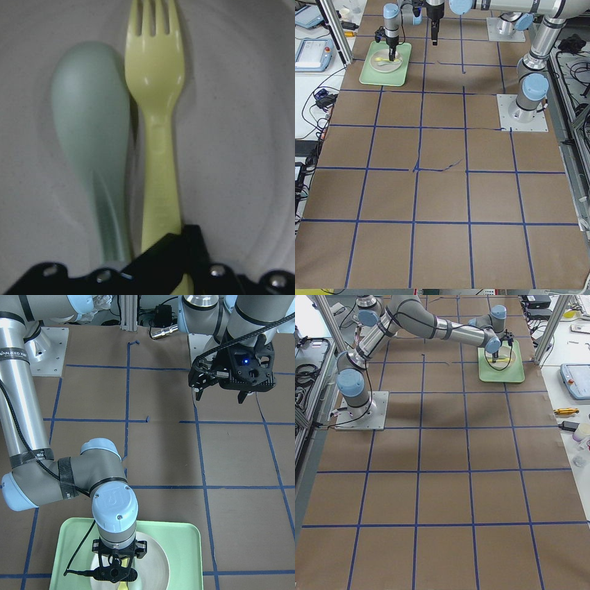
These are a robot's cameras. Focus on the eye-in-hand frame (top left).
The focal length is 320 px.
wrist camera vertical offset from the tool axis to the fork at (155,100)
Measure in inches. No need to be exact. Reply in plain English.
3 inches up.
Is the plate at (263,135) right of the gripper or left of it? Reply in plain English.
Right!
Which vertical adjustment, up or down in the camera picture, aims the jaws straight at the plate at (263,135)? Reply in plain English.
Up in the wrist-cam view.
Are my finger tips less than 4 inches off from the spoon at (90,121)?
Yes
